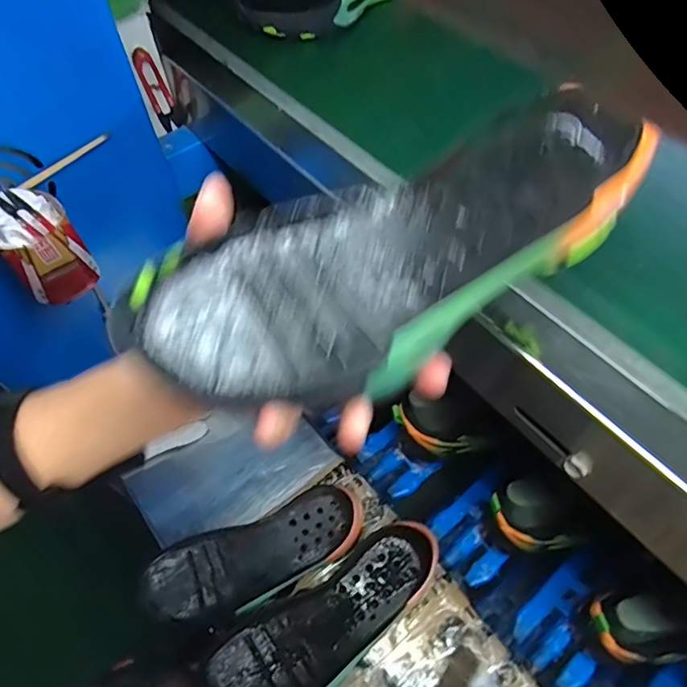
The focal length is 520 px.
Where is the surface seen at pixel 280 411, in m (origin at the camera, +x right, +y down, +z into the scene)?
(-0.028, 0.030, 0.232)

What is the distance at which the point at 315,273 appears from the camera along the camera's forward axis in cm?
27.0

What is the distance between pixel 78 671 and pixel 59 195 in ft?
1.571

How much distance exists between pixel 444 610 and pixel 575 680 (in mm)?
167

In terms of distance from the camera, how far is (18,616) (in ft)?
1.615

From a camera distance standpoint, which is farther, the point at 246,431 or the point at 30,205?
the point at 246,431

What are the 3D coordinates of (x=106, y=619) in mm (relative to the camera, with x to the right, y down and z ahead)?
(-246, 286, 539)

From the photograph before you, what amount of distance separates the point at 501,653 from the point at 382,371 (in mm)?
485

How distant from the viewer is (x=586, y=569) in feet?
2.055

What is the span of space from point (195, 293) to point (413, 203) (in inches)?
4.83

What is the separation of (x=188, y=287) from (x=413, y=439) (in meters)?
0.478

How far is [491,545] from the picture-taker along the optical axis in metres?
0.650

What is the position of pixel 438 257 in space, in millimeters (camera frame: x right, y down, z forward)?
(49, -44, 267)

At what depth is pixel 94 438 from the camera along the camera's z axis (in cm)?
32.5

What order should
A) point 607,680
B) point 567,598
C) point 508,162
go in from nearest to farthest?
point 508,162
point 567,598
point 607,680

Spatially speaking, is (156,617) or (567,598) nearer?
(156,617)

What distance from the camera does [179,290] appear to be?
0.252 metres

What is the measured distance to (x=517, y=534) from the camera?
58.7 centimetres

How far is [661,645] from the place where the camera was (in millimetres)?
522

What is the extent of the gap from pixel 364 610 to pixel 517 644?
18.9 cm

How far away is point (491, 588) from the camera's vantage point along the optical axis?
80.4cm

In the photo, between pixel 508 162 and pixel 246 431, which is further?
pixel 246 431

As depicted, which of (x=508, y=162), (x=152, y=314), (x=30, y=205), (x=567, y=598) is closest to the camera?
(x=152, y=314)
